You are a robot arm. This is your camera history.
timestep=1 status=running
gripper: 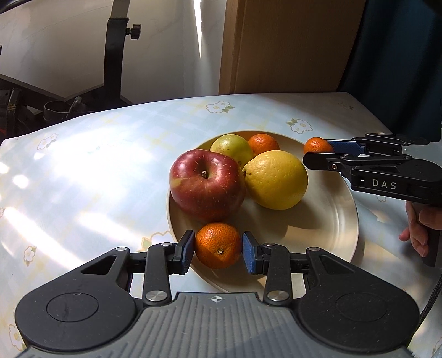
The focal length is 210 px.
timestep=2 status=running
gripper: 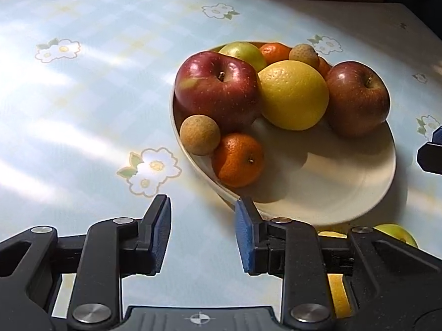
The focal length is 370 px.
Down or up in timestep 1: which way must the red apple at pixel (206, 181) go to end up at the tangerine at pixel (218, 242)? down
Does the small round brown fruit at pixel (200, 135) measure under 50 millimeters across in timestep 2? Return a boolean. True
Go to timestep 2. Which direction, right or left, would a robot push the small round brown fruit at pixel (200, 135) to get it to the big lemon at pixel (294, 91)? right
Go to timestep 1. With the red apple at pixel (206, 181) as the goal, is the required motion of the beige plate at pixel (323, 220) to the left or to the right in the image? left
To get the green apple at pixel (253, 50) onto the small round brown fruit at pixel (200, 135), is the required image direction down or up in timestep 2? down
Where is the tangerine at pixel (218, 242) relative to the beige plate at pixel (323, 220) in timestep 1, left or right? left
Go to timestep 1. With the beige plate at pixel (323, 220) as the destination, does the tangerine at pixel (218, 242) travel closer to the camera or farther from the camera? farther
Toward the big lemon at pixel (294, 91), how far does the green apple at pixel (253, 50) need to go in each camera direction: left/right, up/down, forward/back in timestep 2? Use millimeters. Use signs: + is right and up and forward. [+27, -38, -37]
